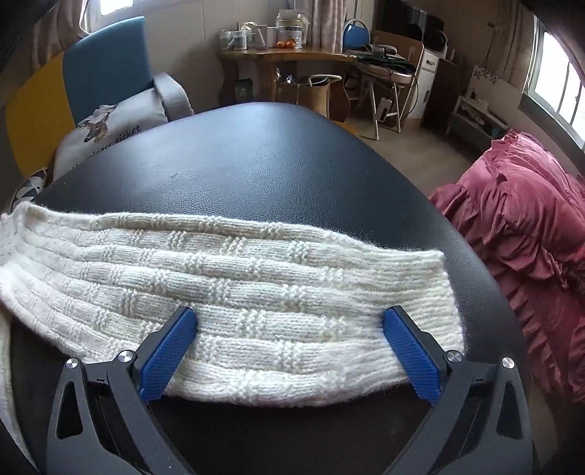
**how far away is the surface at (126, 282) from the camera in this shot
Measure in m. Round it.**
Roughly 0.11 m.

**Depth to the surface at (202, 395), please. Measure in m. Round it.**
Roughly 0.08 m.

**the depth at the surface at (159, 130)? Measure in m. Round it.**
Roughly 0.24 m.

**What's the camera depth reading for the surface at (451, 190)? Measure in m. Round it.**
Roughly 0.40 m.

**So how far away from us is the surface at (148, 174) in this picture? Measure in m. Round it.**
Roughly 0.18 m.

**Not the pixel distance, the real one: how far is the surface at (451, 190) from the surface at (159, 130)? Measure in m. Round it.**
Roughly 0.57 m.

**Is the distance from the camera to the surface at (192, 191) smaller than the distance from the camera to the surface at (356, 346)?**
No.

